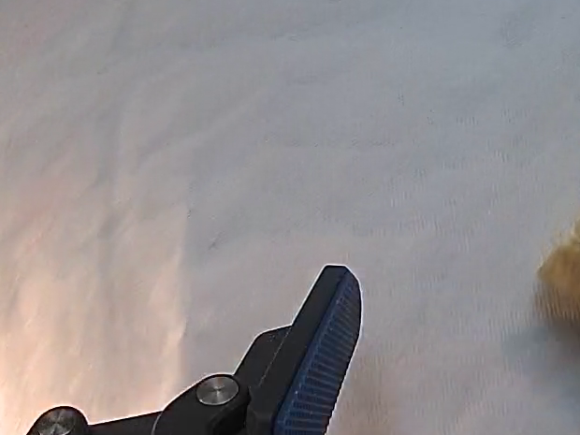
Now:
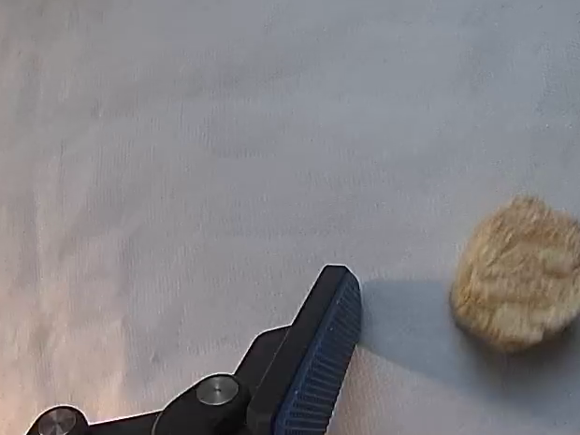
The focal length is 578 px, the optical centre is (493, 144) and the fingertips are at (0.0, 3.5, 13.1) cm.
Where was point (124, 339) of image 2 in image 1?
[188, 227]
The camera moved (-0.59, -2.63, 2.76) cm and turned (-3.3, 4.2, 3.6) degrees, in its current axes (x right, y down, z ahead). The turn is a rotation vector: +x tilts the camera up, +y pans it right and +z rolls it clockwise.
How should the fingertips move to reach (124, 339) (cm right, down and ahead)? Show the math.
Match in image 1: (188, 227)
Lens distortion: too large to triangulate
Estimated depth: about 11.4 cm
Right of the camera: about -9.0 cm
Down from the camera: about 4.7 cm
Offset = (right, down, depth) - fingertips = (-9.0, 4.7, 11.4) - (0.0, 3.5, 13.1) = (-9.0, 1.2, -1.7) cm
Between the fingers? no
